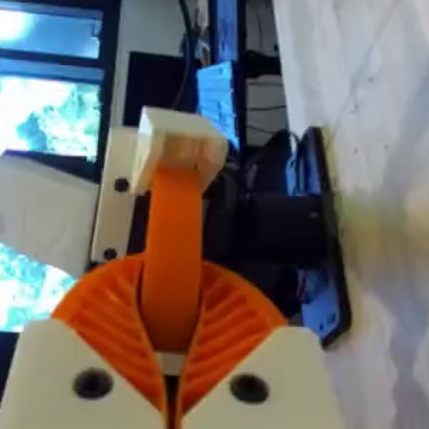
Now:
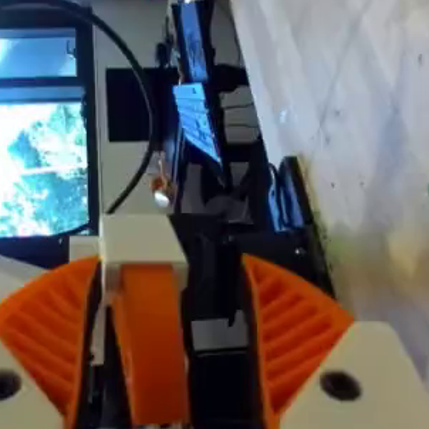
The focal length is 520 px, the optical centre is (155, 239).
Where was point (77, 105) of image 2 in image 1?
[93, 91]
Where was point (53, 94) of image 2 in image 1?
[71, 74]
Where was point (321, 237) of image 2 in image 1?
[336, 203]
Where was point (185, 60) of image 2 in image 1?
[215, 42]
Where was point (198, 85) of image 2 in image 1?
[226, 65]
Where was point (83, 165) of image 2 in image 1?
[92, 148]
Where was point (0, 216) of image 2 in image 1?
hidden
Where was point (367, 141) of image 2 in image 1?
[397, 103]
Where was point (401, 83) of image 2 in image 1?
out of view
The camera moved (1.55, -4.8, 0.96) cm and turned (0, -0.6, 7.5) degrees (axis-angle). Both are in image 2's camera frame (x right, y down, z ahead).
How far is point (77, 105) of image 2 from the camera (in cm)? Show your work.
Same point in image 1: (93, 91)
Lens distortion: small
Corrected for the turn = (93, 91) rotated by (0, 0.6, -7.5) degrees = (80, 100)
Parallax in y = 100 - 105 = -5 px, too small to triangulate
Depth by eye ~ 296.7 cm
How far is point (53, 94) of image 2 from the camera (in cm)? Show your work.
Same point in image 1: (71, 74)
Lens distortion: small
Corrected for the turn = (71, 74) rotated by (0, 0.6, -7.5) degrees = (56, 86)
Parallax in y = 86 - 94 = -8 px, too small to triangulate
Depth by eye ~ 289.4 cm
